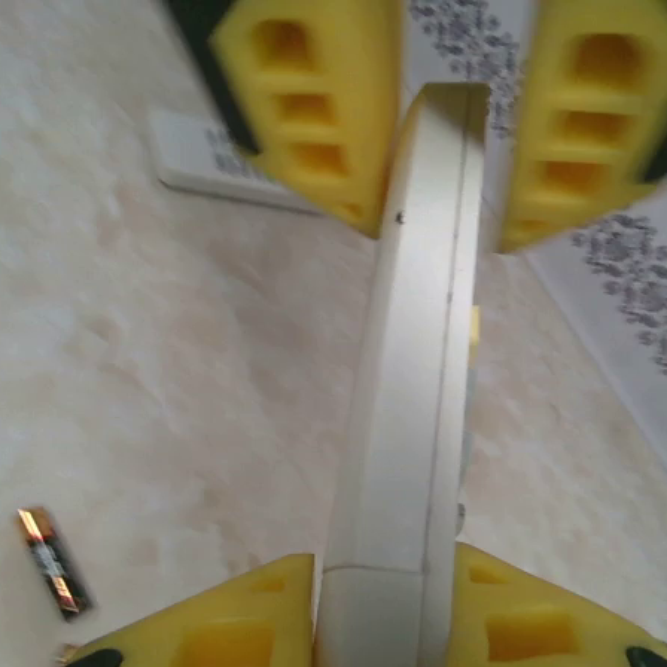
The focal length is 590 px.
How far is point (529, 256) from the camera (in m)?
0.61
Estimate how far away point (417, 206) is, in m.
0.09
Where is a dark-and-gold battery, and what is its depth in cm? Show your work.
Position in the image: (37, 527)
Edge pixels: (28, 508), (79, 614)
Size in the image = √((79 − 28)² + (614 − 508)²) = 118 px
Real size ≈ 4.3 cm
Depth = focal length × real size / size in the image = 590 × 4.3 / 118 = 21.5 cm
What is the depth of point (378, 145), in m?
0.10
